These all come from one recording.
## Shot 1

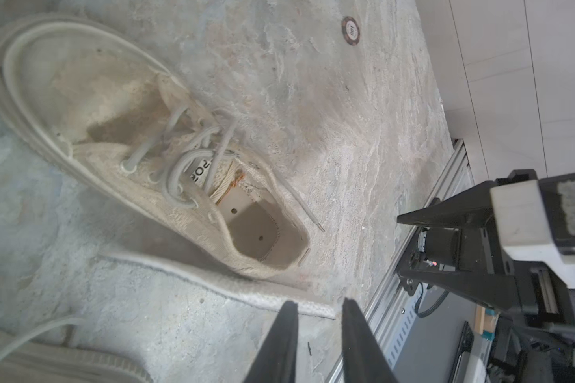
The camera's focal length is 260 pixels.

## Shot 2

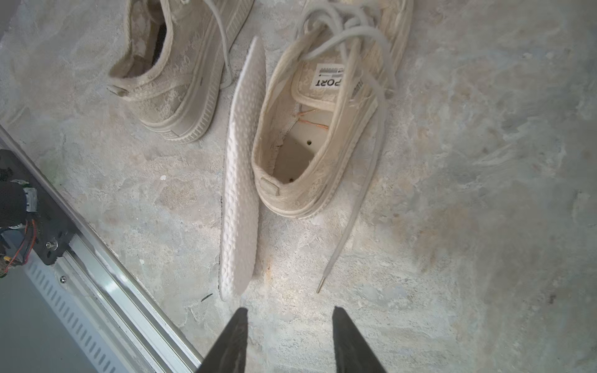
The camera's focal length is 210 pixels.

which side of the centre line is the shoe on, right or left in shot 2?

Left

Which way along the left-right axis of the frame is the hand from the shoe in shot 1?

Right

